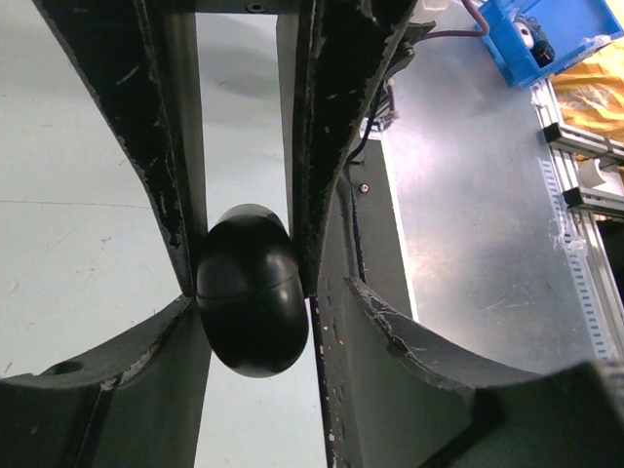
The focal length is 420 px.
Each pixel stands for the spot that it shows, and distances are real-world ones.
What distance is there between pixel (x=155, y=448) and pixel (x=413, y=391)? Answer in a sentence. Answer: A string stretched from pixel (x=155, y=448) to pixel (x=413, y=391) would measure 5.2 cm.
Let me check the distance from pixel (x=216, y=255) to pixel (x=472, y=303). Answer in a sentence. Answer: Between pixel (x=216, y=255) and pixel (x=472, y=303), the distance is 48.2 cm.
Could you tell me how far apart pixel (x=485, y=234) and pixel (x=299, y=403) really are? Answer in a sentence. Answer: Pixel (x=485, y=234) and pixel (x=299, y=403) sit about 35.1 cm from each other.
